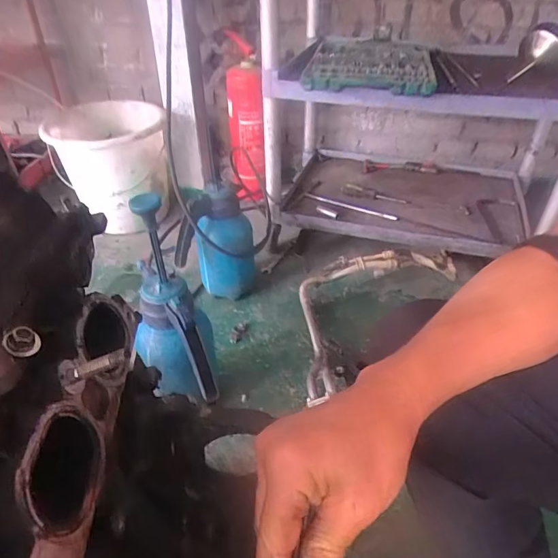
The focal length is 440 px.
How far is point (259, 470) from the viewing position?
0.249m

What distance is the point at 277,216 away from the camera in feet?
3.862

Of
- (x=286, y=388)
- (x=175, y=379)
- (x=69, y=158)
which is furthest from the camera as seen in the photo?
(x=69, y=158)

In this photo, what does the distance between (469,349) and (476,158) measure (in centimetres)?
134.8

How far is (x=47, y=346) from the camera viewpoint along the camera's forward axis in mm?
236

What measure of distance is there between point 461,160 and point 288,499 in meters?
1.455

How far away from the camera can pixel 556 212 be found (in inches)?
36.31

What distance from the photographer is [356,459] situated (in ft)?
0.752

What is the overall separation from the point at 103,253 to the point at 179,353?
64.0 centimetres

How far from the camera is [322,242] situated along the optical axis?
1.173 m

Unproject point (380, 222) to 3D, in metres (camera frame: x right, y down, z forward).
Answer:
(0.266, -0.147, 1.142)

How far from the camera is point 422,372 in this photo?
0.885ft

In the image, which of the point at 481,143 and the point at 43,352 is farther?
the point at 481,143

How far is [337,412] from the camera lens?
0.250 meters

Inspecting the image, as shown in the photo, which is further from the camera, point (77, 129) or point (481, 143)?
point (481, 143)

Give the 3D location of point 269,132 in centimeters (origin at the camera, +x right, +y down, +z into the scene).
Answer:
(-2.2, -35.7, 106.1)

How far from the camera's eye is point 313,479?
0.747ft

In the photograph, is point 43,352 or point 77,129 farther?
point 77,129

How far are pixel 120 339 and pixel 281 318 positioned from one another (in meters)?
0.742

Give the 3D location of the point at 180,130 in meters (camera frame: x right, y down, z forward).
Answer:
(-0.279, -0.419, 1.235)

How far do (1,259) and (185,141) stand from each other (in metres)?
1.131

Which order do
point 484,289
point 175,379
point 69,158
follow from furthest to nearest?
point 69,158 > point 175,379 > point 484,289

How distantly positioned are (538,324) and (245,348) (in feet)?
2.383
